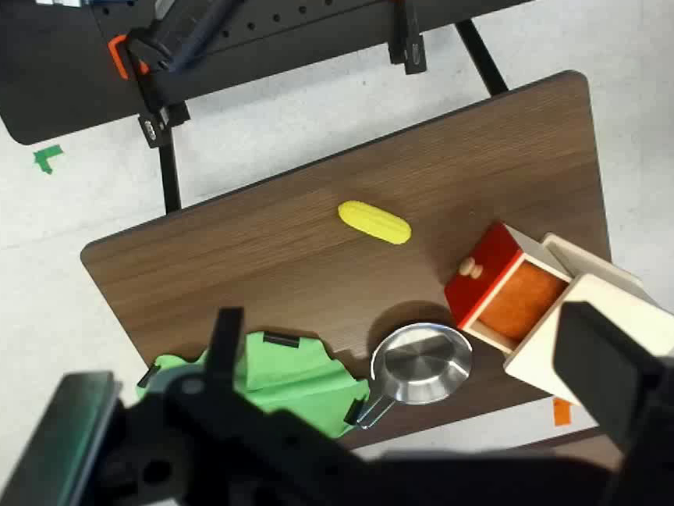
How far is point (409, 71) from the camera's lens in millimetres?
598

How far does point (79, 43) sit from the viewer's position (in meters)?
0.569

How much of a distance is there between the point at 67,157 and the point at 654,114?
4.422ft

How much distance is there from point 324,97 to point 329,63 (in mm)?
74

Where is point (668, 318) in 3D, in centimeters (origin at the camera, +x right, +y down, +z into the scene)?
(35.3, 7.1, 62.9)

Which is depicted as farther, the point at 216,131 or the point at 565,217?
the point at 216,131

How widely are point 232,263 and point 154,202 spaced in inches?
30.91

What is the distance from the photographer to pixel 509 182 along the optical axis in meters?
0.671

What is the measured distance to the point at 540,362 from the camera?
0.653 metres

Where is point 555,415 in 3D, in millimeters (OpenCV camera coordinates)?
(557, 416, 1490)

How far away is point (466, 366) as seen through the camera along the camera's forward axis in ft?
2.505

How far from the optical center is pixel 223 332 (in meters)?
0.140

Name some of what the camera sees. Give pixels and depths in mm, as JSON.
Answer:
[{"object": "steel pan", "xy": [422, 365], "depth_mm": 774}, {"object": "cloth", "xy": [294, 380], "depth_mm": 799}]

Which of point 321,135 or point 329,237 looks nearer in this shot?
point 329,237

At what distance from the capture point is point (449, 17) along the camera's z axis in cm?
58.6

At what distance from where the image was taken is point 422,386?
78.2cm

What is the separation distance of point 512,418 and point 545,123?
1.183m

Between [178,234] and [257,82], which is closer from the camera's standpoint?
[178,234]
